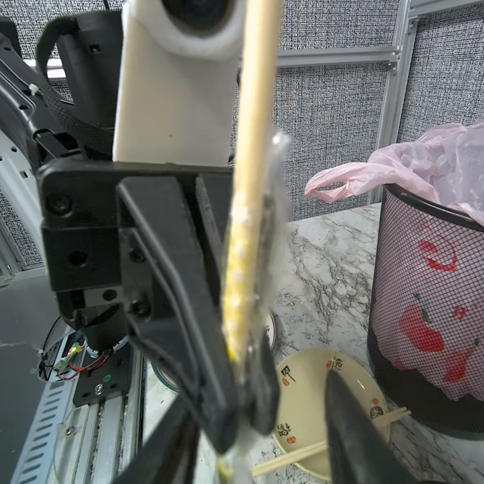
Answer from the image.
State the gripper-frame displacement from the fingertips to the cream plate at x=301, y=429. 2 in to the right; 10 in down; 5 in forward
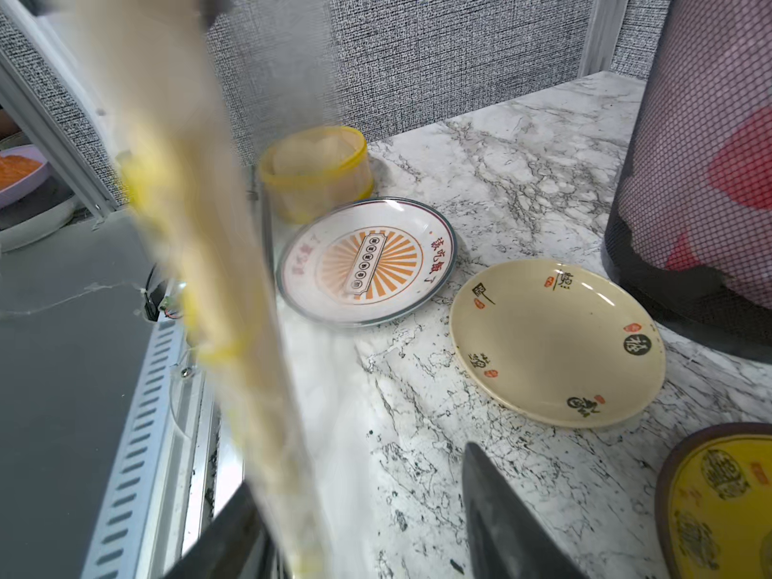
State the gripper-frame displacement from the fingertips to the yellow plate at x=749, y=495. 8 in to the right; 4 in down; 2 in forward
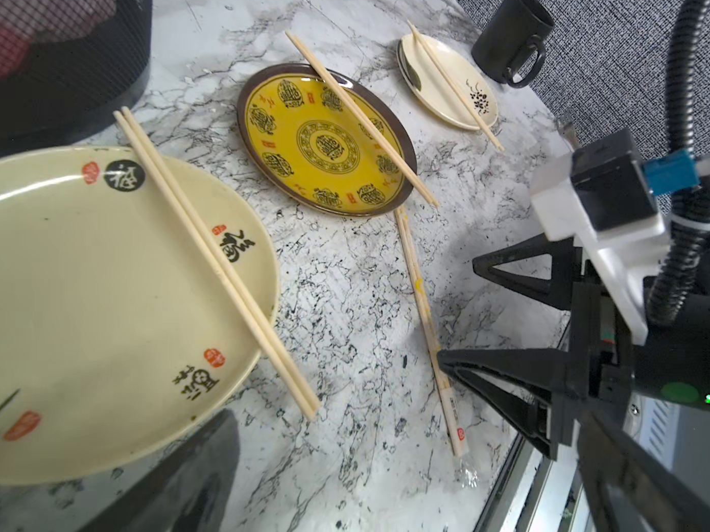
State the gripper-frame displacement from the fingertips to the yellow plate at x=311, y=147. 3 in to the left; 1 in up; 8 in forward
